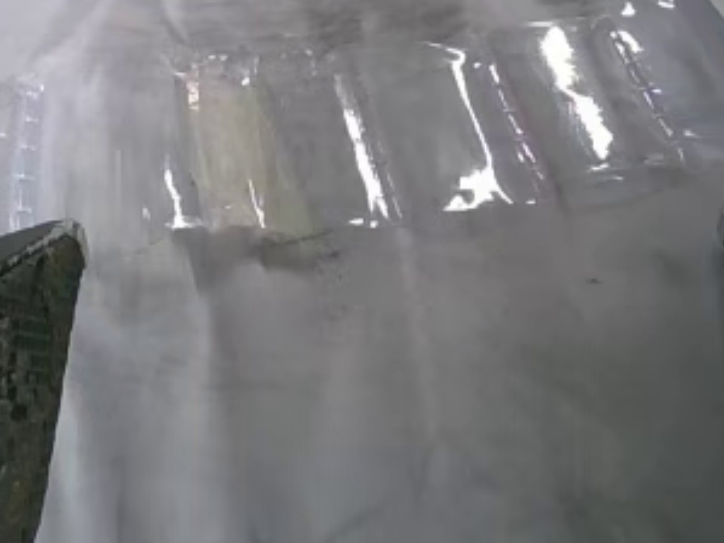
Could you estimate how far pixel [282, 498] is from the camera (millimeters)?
89 mm
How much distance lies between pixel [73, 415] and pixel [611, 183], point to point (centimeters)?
6.2 cm
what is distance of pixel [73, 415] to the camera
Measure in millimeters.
94 mm
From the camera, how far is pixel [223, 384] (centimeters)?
9.5 cm
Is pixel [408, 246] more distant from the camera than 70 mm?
yes
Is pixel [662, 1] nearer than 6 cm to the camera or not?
no
